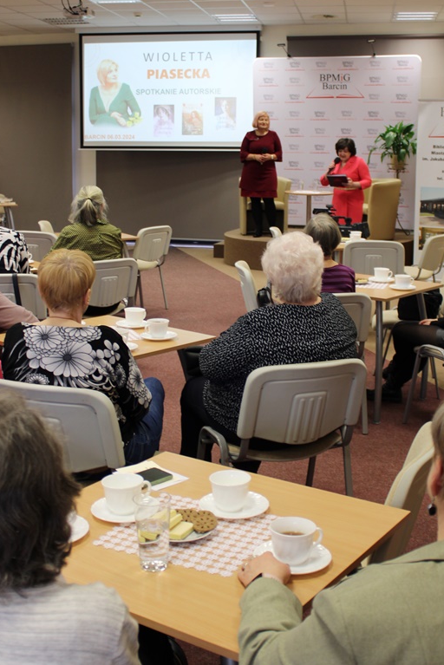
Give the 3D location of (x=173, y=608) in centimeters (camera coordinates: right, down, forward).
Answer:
(-9, 50, 148)

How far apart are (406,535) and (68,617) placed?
1.14m

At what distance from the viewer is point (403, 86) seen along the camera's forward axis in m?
11.5

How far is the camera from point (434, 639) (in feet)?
3.65

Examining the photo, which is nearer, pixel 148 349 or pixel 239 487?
pixel 239 487

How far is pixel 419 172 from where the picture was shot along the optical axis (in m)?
9.20

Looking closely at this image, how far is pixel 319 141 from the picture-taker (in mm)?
11896

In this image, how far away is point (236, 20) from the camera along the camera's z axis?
1179 cm

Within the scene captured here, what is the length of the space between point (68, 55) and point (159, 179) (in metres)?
2.69

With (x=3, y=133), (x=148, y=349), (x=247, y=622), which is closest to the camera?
(x=247, y=622)

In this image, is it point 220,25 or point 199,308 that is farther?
point 220,25

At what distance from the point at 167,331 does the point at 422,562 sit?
8.41 feet

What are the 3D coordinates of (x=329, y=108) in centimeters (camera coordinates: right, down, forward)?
(158, -331, 1177)

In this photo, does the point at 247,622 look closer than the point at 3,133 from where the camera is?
Yes

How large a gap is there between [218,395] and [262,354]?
30 cm

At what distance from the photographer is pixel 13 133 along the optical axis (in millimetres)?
14305

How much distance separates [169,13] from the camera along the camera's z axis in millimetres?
11236

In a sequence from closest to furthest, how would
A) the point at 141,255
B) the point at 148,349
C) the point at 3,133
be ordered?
1. the point at 148,349
2. the point at 141,255
3. the point at 3,133

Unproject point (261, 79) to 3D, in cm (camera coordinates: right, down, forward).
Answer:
(59, -376, 1183)

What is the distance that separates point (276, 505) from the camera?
1.91 metres

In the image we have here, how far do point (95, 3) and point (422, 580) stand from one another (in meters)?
10.8

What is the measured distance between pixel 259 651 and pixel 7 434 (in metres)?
0.54

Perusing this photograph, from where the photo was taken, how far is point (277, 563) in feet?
5.13
